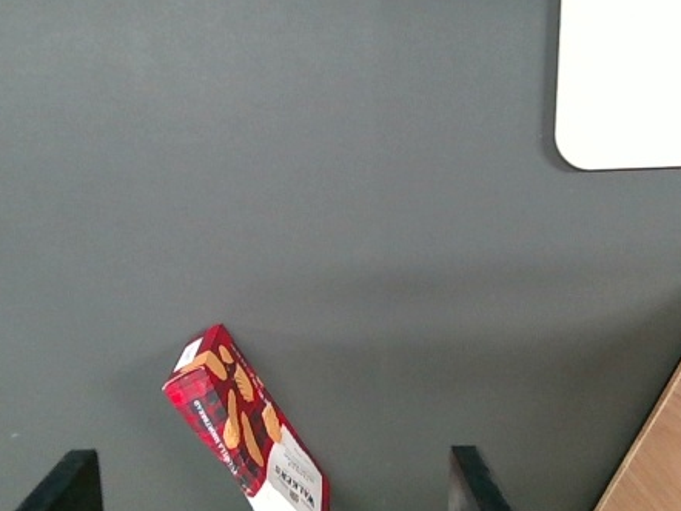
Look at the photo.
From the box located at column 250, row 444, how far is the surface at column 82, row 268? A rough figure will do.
23 centimeters.
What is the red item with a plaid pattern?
A box of shortbread cookies
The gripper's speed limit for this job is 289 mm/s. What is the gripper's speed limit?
The gripper's speed limit is 289 mm/s.
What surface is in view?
A plain grey surface
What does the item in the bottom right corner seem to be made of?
It seems to be made of wood.
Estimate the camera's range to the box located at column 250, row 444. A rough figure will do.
54 centimeters.
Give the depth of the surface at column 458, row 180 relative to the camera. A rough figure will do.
57 centimeters.
